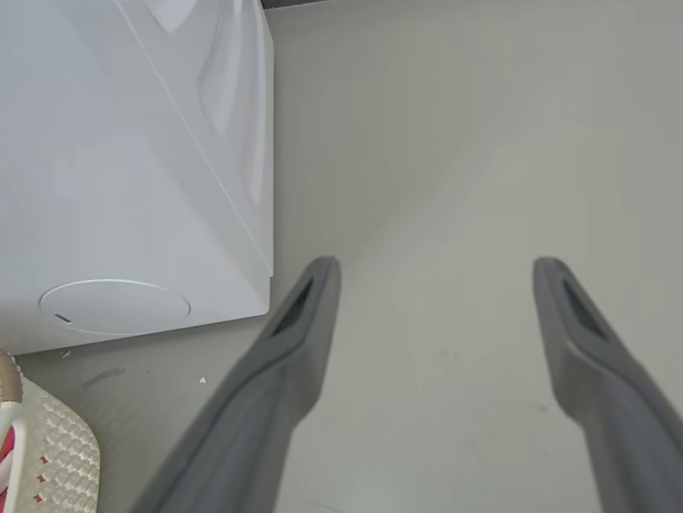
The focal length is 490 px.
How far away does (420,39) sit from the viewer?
743mm

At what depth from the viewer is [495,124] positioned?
0.624 metres

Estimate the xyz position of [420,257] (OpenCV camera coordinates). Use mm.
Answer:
(87, 0, 538)

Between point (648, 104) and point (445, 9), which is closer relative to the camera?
point (648, 104)

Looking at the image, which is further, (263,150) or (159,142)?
(263,150)

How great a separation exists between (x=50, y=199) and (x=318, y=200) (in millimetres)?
314

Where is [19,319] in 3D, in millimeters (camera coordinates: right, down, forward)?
(-268, 52, 459)

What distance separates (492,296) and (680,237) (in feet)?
0.739

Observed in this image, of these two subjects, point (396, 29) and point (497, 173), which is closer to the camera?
point (497, 173)

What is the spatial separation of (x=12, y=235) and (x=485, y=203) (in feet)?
1.430

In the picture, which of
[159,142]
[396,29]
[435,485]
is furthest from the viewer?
[396,29]

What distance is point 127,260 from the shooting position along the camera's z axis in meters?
0.398

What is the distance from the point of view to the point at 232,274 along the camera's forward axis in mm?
431

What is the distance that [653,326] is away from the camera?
44.3 centimetres

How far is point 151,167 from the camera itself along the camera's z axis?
317 mm

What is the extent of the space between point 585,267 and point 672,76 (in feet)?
1.179

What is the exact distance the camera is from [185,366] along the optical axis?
52.0 cm

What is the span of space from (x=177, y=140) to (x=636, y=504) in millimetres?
337

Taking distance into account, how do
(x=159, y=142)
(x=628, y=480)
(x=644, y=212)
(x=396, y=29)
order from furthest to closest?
(x=396, y=29) > (x=644, y=212) > (x=159, y=142) > (x=628, y=480)

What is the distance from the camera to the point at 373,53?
0.746 meters

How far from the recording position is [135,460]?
0.479 meters

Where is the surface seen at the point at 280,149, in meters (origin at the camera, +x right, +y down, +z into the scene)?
(-0.080, -0.144, 0.670)

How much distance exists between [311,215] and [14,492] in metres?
0.365
